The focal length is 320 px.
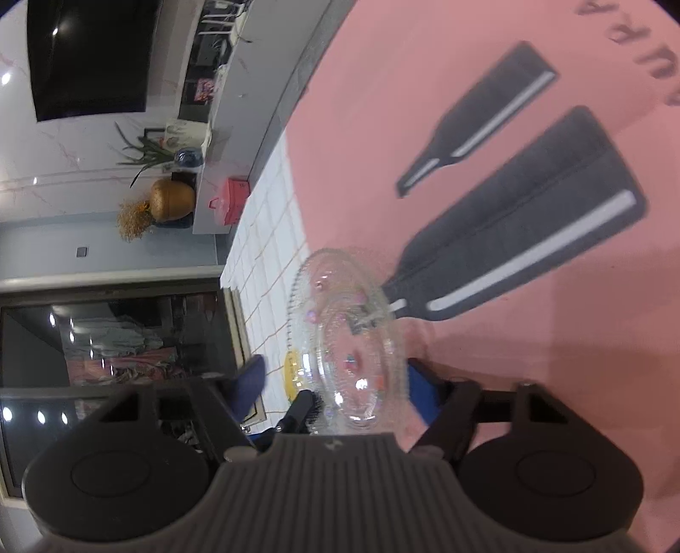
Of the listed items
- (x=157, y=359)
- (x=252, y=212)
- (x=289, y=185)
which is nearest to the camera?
(x=289, y=185)

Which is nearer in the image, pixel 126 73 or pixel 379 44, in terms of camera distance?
pixel 379 44

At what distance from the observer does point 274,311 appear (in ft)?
1.043

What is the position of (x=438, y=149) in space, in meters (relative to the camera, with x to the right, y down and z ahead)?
(0.045, -0.061, 0.126)

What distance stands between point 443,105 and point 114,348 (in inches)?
119.58

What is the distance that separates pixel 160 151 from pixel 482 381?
2.011m

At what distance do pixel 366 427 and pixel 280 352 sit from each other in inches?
6.64

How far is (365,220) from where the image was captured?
0.177 metres

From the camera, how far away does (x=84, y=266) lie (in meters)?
1.955

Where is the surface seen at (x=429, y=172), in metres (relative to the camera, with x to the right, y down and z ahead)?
(0.042, -0.052, 0.132)

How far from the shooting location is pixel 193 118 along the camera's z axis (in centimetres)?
154.8

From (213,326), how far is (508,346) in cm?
270.6

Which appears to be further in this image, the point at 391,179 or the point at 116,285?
the point at 116,285

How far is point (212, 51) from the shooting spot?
1.162 meters

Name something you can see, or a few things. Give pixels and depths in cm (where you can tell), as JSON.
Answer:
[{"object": "glass plate", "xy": [340, 319]}, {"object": "pink mat", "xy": [425, 127], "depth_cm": 13.1}]

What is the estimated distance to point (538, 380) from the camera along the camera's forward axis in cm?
9.2

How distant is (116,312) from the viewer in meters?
2.296

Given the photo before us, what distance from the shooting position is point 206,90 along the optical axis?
4.593 ft
